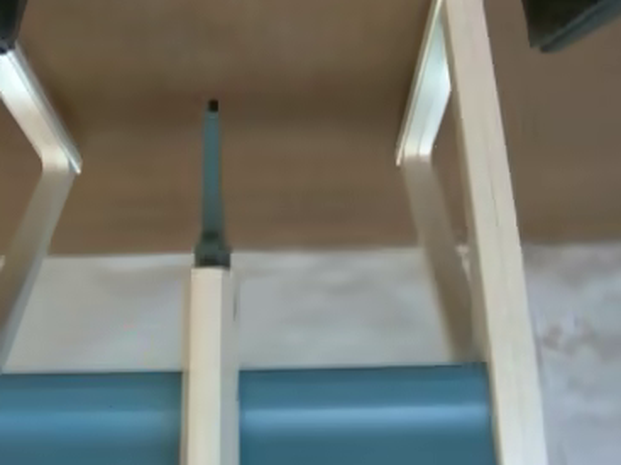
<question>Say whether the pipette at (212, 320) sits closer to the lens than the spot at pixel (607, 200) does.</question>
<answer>yes</answer>
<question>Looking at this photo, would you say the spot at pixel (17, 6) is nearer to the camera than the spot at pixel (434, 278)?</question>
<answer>yes</answer>
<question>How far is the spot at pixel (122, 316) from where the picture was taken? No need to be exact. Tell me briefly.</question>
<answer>Roughly 569 mm from the viewpoint.</answer>
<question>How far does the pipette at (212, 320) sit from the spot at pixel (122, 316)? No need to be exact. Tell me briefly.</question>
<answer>361 mm</answer>
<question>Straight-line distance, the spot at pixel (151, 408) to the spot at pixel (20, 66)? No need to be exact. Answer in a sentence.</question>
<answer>It's about 235 mm.</answer>
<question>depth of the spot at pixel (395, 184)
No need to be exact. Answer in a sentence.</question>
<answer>It's about 505 mm away.</answer>
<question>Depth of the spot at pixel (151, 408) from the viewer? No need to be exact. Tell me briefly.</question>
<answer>Close to 254 mm.</answer>
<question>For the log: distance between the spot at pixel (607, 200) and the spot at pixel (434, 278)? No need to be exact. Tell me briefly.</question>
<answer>Around 289 mm, point to point.</answer>
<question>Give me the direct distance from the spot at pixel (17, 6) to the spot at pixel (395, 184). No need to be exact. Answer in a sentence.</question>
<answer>The distance is about 434 mm.</answer>
